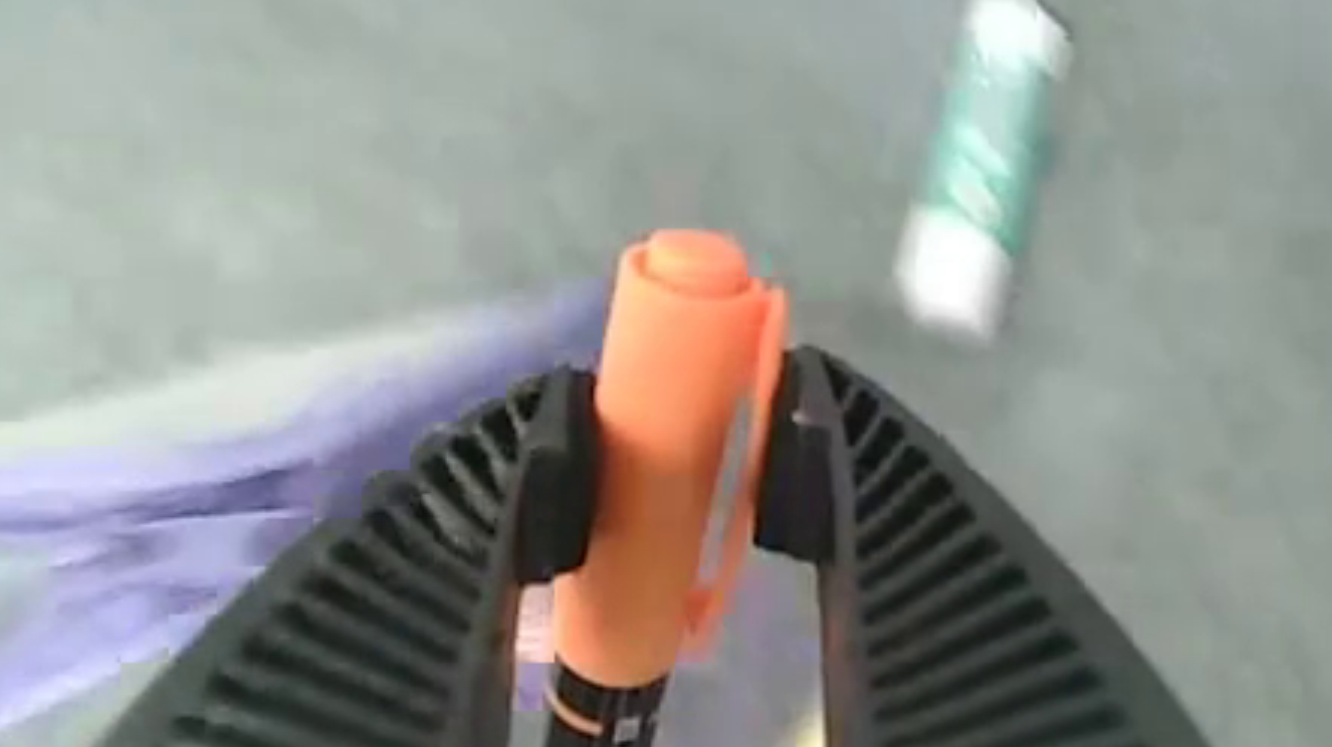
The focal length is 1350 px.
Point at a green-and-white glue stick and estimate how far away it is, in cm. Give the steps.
Pixel: (965, 233)
Edge pixels: (934, 146), (1039, 175)
Size in pixels = sqrt((1039 - 934)**2 + (175 - 146)**2) = 109 px
Real size ~ 2.9 cm
Distance from the camera = focal length * real size / size in pixels = 1350 * 2.9 / 109 = 35.9 cm
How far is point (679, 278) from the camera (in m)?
0.125
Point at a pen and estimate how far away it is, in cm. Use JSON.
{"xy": [697, 323], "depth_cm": 12.2}
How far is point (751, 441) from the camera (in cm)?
13.1
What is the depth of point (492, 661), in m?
0.095
